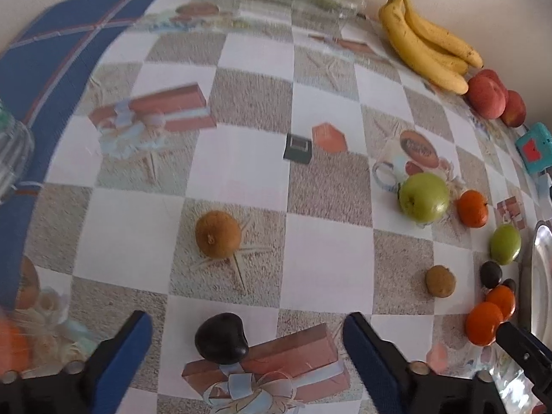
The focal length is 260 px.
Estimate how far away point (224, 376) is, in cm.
13.8
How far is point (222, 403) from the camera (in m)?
0.133
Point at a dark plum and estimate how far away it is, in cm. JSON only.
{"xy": [221, 339], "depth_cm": 12.4}
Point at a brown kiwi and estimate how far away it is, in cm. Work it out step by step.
Location: (217, 234)
Edge pixels: (218, 210), (218, 259)
Span in the image = 259 - 210 = 49 px
Actual span: about 2.7 cm
Depth = focal length * actual span / span in the image = 260 * 2.7 / 49 = 14.3 cm
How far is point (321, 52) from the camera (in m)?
0.213
